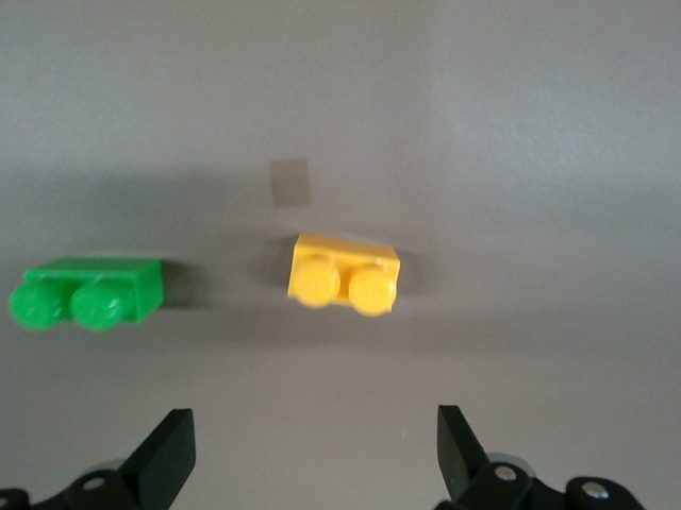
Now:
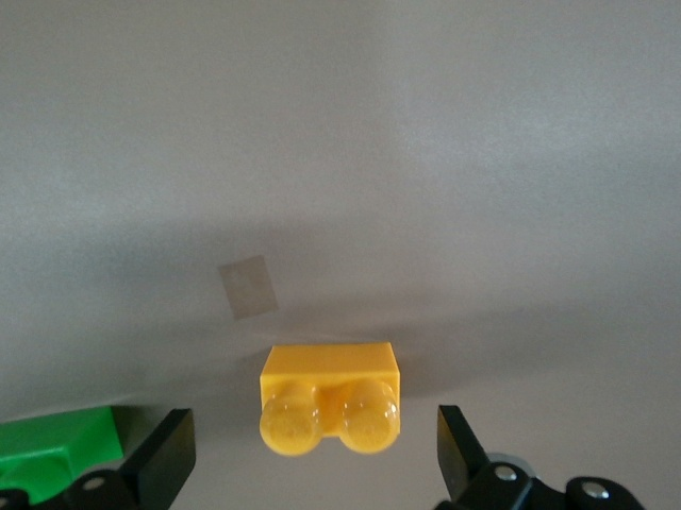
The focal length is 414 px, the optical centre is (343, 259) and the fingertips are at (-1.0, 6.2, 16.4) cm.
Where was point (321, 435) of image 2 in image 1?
[335, 295]
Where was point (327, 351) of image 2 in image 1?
[344, 242]
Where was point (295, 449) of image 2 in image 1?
[316, 299]
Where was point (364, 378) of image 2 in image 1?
[372, 261]
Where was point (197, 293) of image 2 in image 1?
[247, 180]
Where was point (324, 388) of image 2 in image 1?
[341, 263]
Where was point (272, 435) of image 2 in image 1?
[300, 286]
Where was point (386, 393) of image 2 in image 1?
[388, 273]
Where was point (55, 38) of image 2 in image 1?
out of view
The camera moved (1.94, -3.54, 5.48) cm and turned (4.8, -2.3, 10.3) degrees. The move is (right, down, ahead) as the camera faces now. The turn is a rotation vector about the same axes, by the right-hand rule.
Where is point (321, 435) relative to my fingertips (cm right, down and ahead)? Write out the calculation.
In image 1: (335, 295)
Lens distortion: small
With the camera's turn undone = (335, 295) rotated by (-4.8, 2.3, -10.3) degrees = (361, 329)
Disparity in y = 329 - 435 = -106 px
Pixels from centre = 329 - 259 = 70 px
Depth = (focal length * move down - pixels from centre * move ahead) / disparity = (414 * (-3.54) - 70 * 5.48) / (-106) = (-1465.56 - 383.6) / (-106) = -1849.16 / (-106) = 17.4 cm
Right of the camera = (x - centre x) * depth / focal length = (321 - 343) * 17.4 / 414 = -0.9 cm
Down from the camera = (y - centre y) * depth / focal length = (435 - 259) * 17.4 / 414 = 7.4 cm
Offset = (right, down, depth) - fingertips = (-0.9, 7.4, 17.4) - (-1.0, 6.2, 16.4) = (0.1, 1.2, 1.0) cm
Between the fingers? maybe
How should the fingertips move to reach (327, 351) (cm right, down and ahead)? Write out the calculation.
In image 1: (344, 242)
Lens distortion: small
With the camera's turn undone = (344, 242) rotated by (-4.8, 2.3, -10.3) degrees = (361, 275)
Disparity in y = 275 - 351 = -76 px
Pixels from centre = 275 - 259 = 16 px
Depth = (focal length * move down - pixels from centre * move ahead) / disparity = (414 * (-3.54) - 16 * 5.48) / (-76) = (-1465.56 - 87.68) / (-76) = -1553.24 / (-76) = 20.4 cm
Right of the camera = (x - centre x) * depth / focal length = (327 - 343) * 20.4 / 414 = -0.8 cm
Down from the camera = (y - centre y) * depth / focal length = (351 - 259) * 20.4 / 414 = 4.5 cm
Offset = (right, down, depth) - fingertips = (-0.8, 4.5, 20.4) - (-1.0, 6.2, 16.4) = (0.2, -1.7, 4.0) cm
Between the fingers? no
